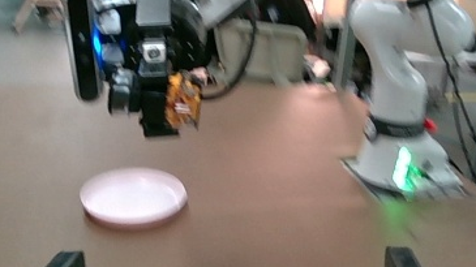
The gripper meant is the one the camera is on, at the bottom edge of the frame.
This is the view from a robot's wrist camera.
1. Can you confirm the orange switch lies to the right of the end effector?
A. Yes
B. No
B
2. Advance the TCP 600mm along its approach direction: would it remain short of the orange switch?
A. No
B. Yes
A
